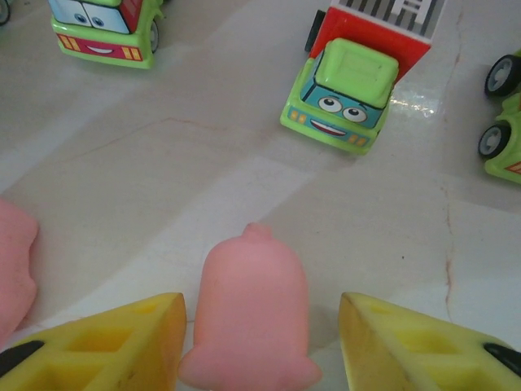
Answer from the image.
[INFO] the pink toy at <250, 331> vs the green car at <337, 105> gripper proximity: The pink toy.
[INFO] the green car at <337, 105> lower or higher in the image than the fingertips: Higher.
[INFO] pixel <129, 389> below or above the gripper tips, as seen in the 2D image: Below.
